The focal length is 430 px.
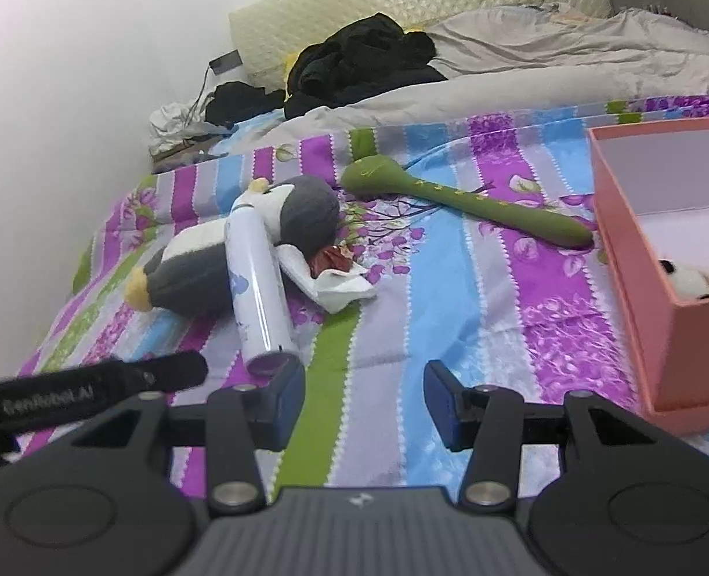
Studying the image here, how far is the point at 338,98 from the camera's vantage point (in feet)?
3.460

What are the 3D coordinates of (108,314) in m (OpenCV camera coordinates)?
(-0.452, 0.053, 0.700)

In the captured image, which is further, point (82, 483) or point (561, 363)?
point (561, 363)

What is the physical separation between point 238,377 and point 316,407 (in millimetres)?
116

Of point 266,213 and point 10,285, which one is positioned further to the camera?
point 10,285

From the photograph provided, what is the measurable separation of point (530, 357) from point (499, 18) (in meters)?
1.083

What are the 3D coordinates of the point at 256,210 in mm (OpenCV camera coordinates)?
(-125, -98, 534)

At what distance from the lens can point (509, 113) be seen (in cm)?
67.5

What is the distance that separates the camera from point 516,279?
1.418ft

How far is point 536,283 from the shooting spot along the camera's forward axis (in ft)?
1.376

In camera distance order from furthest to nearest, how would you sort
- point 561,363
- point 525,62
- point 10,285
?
point 10,285, point 525,62, point 561,363

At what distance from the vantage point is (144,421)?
0.272 feet

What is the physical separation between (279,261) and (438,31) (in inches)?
38.25

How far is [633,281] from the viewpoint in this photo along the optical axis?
0.276 meters

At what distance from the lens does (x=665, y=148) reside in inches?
14.76

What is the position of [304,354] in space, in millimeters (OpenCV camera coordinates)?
(-53, 71, 457)

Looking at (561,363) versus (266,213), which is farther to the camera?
(266,213)

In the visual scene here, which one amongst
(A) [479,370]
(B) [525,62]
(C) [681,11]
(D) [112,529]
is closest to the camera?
(D) [112,529]

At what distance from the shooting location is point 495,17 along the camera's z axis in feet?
3.303

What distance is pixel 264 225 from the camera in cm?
52.4

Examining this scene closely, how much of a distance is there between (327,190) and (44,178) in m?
1.249

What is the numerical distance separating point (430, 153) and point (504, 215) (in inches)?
10.11

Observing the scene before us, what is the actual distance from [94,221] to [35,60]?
711 mm
